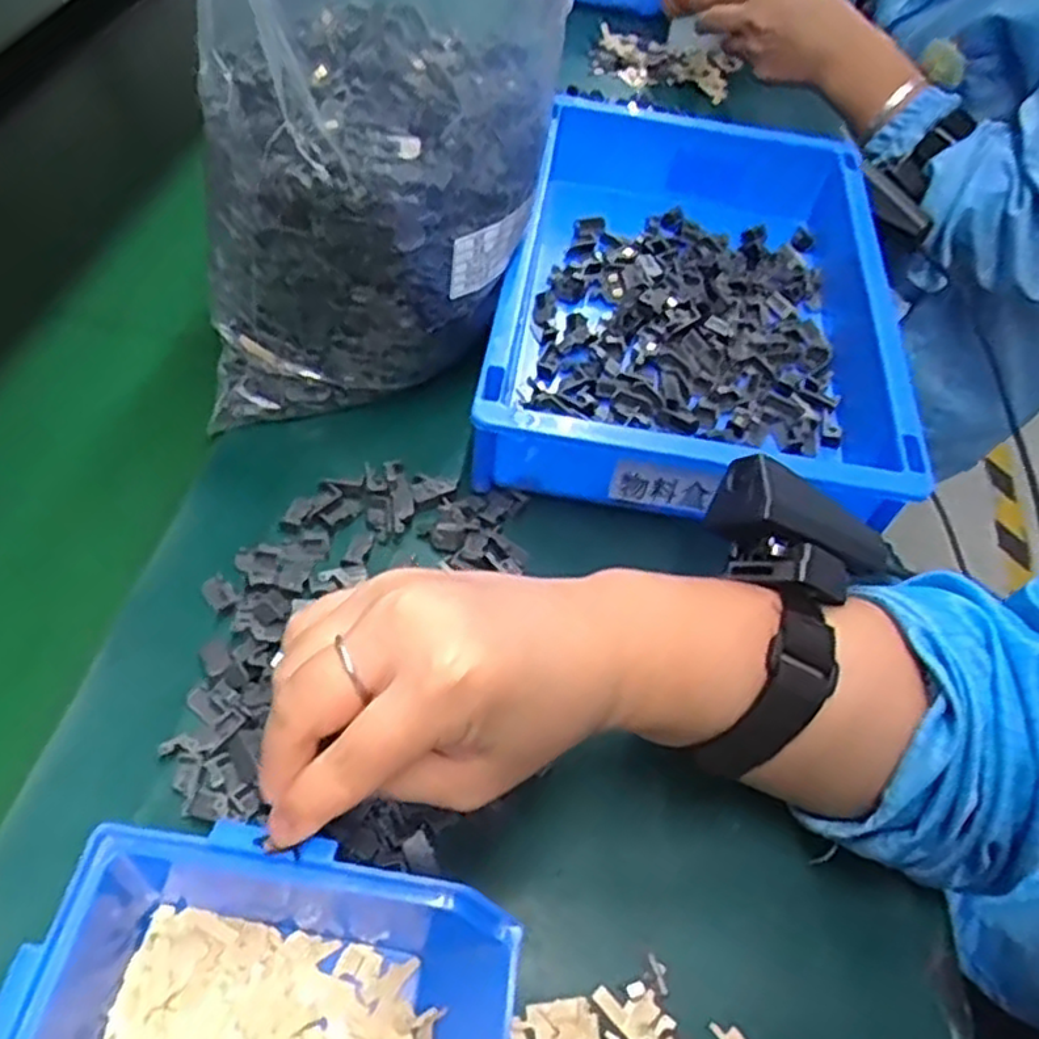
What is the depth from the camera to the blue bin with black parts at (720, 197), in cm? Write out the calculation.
Opposite edges: (469, 419), (920, 419)
Real size parallel to the image plane ~ 26.1 cm
Size in pixels = 920 - 469 = 451 px
Focal length ~ 850 px
Distance from the camera = focal length * real size / size in pixels = 850 * 26.1 / 451 = 49.2 cm
